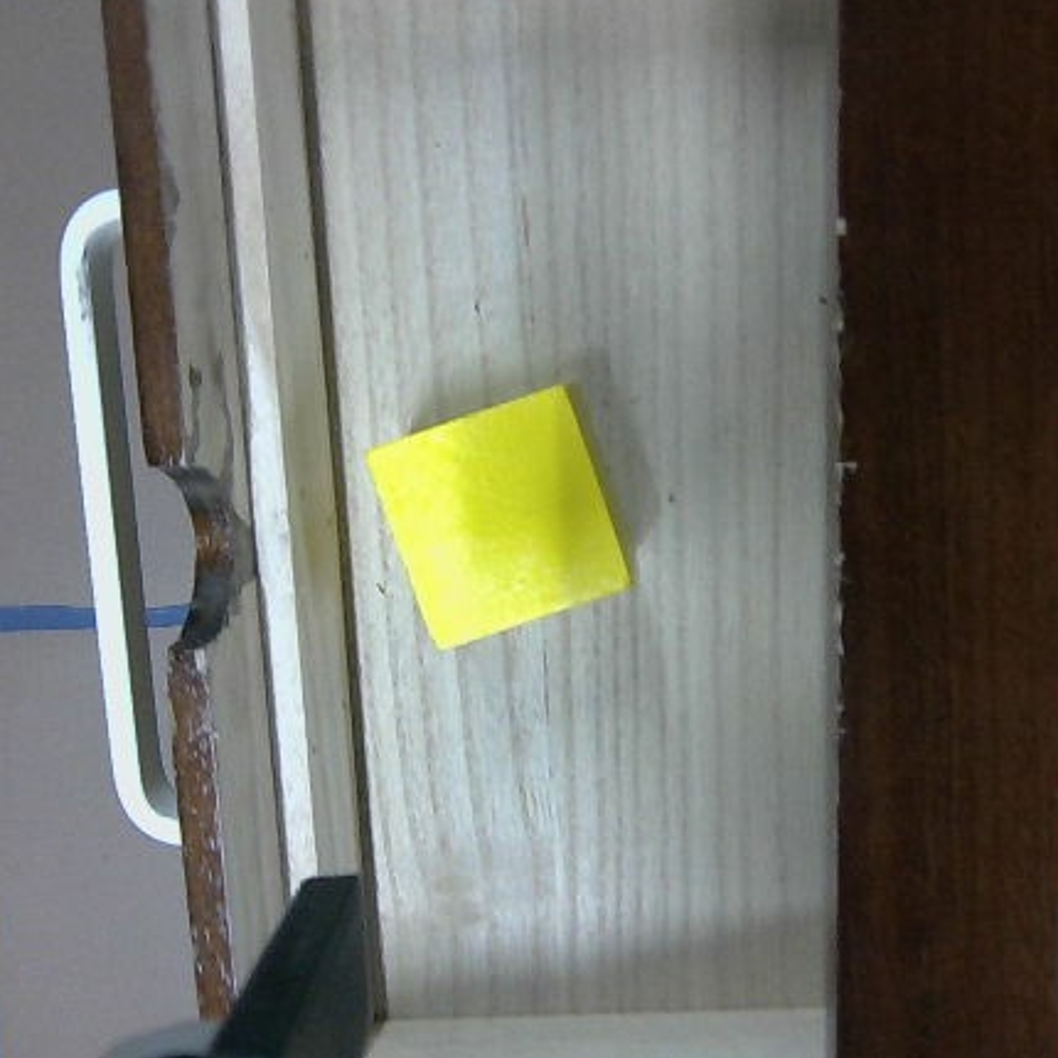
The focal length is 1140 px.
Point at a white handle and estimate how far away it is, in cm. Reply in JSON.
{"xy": [94, 234], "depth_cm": 27.6}
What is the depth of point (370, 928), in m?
0.328
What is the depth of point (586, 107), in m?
0.299
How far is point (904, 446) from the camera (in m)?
0.221
